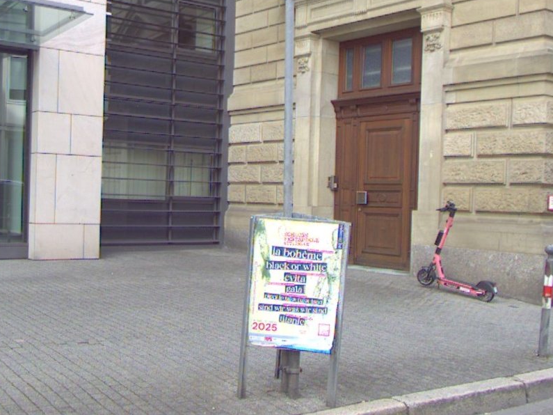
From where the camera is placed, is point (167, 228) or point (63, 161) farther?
point (167, 228)

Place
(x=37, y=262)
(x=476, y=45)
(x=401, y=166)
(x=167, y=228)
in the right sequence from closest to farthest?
(x=37, y=262), (x=476, y=45), (x=401, y=166), (x=167, y=228)

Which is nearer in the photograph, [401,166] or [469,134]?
[469,134]

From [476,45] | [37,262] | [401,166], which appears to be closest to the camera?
[37,262]

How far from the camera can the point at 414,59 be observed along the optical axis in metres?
12.1

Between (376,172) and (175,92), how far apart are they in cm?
422

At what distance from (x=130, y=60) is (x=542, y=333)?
8618 millimetres

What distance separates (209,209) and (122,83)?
3159mm

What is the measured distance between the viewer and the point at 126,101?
1298cm

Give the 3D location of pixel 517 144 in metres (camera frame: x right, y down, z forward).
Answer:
(3.22, -0.83, 10.36)

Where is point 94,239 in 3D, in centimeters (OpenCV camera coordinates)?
(-312, 53, 1143)

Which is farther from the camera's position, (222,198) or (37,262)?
(222,198)

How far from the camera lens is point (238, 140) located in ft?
46.3

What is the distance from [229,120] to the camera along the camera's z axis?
14321 mm

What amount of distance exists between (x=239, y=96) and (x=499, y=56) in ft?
16.9

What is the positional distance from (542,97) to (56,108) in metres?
7.13

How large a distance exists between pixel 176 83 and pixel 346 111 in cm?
338

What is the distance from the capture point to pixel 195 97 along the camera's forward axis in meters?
14.0

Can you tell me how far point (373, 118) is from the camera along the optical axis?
1259cm

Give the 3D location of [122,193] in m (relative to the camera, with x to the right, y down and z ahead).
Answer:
(-3.13, -0.28, 13.64)

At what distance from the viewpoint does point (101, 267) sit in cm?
999

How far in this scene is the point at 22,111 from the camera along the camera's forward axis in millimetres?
10756

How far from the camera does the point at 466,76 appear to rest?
10854mm
